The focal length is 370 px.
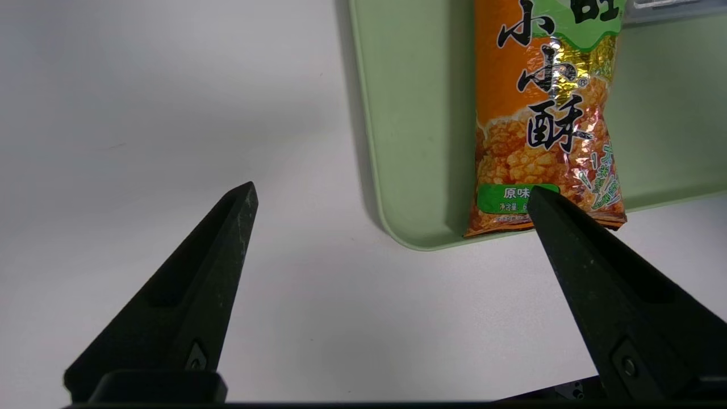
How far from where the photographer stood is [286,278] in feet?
0.790

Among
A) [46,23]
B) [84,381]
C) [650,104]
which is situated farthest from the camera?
[650,104]

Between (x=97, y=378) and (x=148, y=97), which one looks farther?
(x=148, y=97)

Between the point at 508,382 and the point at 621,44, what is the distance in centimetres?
25.7

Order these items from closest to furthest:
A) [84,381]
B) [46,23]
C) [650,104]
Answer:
[84,381], [46,23], [650,104]

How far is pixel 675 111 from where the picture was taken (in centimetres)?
25.8

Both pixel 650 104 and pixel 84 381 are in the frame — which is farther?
pixel 650 104

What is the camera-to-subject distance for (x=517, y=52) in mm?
192

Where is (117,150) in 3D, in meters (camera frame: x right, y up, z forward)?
(-0.142, 0.032, 0.210)

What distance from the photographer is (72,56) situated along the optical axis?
0.650 feet

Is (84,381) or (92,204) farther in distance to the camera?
(92,204)

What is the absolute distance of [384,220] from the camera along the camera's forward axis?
23.4cm

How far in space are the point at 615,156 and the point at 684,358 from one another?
239 mm

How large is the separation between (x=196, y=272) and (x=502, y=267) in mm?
230

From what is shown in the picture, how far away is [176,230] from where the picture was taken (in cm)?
22.4

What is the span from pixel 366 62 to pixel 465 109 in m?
0.070

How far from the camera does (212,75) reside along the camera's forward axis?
0.210 m

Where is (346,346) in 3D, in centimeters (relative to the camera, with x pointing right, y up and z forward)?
(-1.2, -9.8, 25.7)

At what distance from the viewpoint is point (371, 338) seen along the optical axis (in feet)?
0.850

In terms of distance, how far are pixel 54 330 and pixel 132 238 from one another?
0.253ft

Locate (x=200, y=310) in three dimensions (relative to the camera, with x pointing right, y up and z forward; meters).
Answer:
(-0.035, -0.022, 0.079)

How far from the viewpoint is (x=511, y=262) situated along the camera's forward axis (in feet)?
0.866

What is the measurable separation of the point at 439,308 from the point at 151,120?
222 mm
